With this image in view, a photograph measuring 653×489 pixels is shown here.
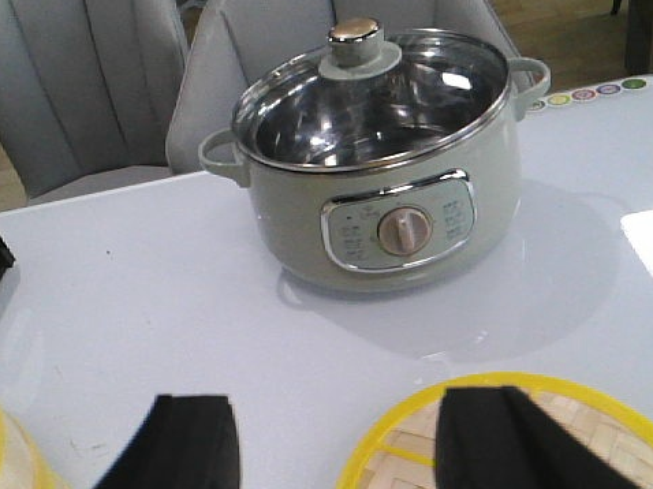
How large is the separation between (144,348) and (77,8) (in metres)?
1.057

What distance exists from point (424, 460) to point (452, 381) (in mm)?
81

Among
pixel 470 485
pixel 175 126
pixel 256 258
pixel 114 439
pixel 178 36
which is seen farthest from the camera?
pixel 178 36

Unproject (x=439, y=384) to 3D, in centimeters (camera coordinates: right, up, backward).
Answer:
(8.0, -10.0, -47.9)

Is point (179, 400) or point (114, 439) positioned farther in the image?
point (114, 439)

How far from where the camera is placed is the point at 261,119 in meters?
0.584

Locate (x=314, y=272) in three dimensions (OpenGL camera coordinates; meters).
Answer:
(-0.010, -0.024, -0.567)

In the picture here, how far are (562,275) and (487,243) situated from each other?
69 millimetres

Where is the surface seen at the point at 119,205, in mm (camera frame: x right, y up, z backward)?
(-249, 47, -809)

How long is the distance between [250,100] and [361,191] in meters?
0.172

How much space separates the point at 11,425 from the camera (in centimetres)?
41.3

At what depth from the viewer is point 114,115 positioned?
1.506m

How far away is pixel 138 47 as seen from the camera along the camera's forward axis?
4.505 feet

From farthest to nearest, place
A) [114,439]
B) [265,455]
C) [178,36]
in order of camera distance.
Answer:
[178,36] → [114,439] → [265,455]

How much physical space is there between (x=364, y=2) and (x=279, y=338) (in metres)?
0.546

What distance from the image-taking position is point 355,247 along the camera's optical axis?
0.526 m

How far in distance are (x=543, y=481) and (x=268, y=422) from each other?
1.447 ft

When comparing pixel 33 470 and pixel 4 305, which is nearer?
pixel 33 470

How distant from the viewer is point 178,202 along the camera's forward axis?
0.785m

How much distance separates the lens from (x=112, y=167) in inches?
61.79

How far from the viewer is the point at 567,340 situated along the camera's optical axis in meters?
0.511

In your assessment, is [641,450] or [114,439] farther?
[114,439]

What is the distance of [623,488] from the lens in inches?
3.06
